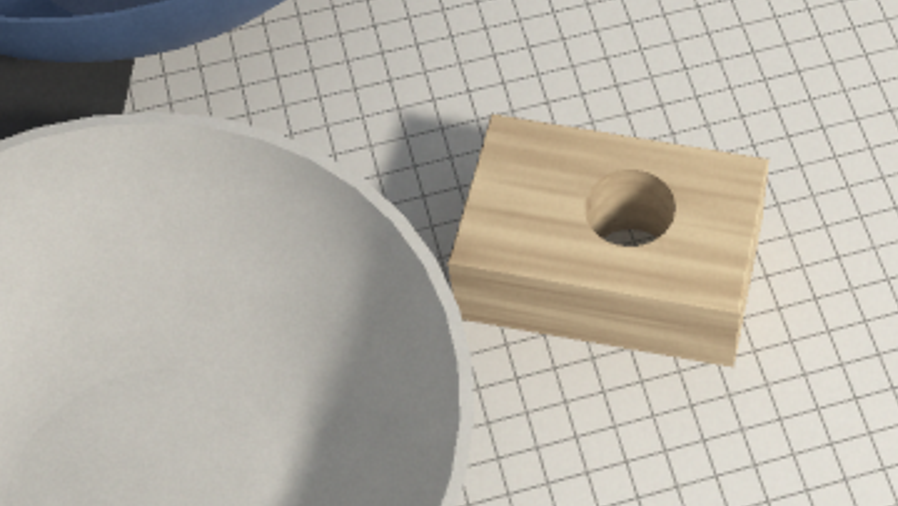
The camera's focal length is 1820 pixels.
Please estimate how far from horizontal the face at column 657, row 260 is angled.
0 deg

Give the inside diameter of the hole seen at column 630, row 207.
2.1 cm

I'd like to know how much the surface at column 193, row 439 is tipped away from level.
0 deg

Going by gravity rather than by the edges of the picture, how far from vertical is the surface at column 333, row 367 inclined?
56 deg

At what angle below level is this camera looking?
59 deg

